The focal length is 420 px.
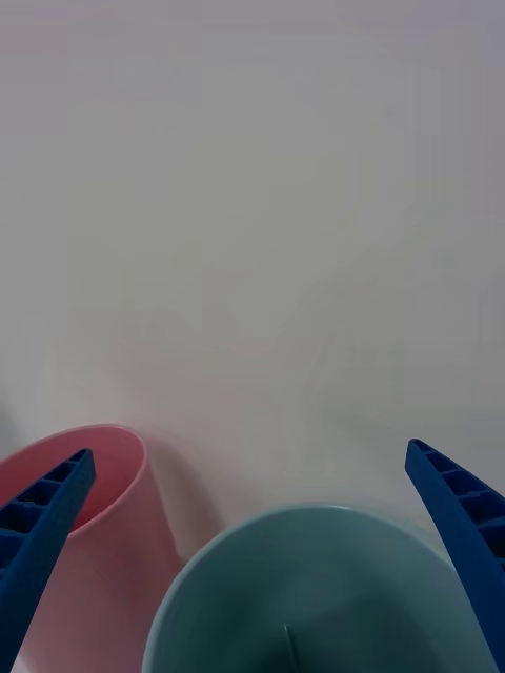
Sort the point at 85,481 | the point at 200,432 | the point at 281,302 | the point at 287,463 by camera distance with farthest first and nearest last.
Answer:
the point at 200,432 > the point at 287,463 > the point at 281,302 > the point at 85,481

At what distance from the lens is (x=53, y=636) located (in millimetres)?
327

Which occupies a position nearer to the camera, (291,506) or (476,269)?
(476,269)

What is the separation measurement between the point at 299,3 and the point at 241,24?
0.105 ft

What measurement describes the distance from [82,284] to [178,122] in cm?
19.7

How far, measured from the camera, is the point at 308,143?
0.663ft

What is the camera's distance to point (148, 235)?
0.297 m

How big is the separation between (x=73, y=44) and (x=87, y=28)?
2.0 centimetres

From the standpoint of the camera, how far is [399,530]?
237 mm

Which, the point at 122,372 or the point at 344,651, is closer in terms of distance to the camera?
the point at 344,651

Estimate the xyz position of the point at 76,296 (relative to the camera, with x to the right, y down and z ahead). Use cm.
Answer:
(-16.7, -4.3, 40.2)

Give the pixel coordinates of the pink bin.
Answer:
[116,494]

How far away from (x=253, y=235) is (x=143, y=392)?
21.5 centimetres

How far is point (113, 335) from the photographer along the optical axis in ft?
1.267

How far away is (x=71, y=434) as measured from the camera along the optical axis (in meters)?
0.414

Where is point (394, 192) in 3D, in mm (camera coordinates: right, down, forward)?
(67, -67, 188)

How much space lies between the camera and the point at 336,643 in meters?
0.276

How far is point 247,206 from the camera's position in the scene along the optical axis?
23.6 centimetres
